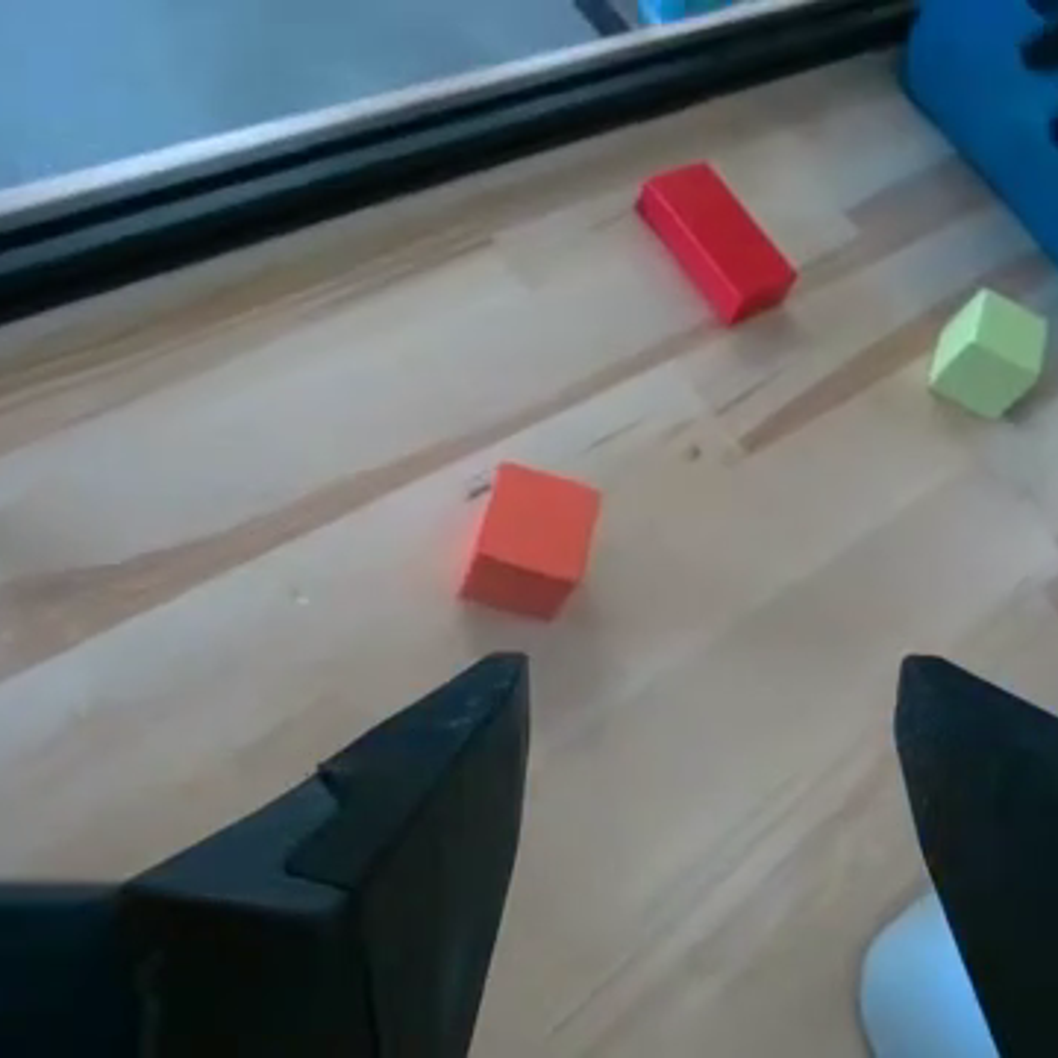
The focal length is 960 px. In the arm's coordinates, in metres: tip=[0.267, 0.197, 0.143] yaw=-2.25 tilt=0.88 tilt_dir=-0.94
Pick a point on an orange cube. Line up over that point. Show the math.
Orange cube: pixel (539, 542)
Spot straight below the gripper: (500, 892)
Error right in the image ~ -0.001 m
Error up in the image ~ 0.084 m
Image right, in the arm's axes = (cos(yaw), sin(yaw)) = (cos(-2.25), sin(-2.25)) = (-0.628, -0.778)
Image up, in the arm's axes = (-sin(yaw), cos(yaw)) = (0.778, -0.628)
Move = error right * image right + error up * image up = -0.001 * (-0.628, -0.778) + 0.084 * (0.778, -0.628) = (0.066, -0.052) m
Target = tip + move = (0.267, 0.197) + (0.066, -0.052) = (0.333, 0.145) m
Length of the move = sqrt(0.066**2 + (-0.052)**2) = 0.084 m
Already lined up (within 0.02 m)? 0.084 >= 0.02, so no
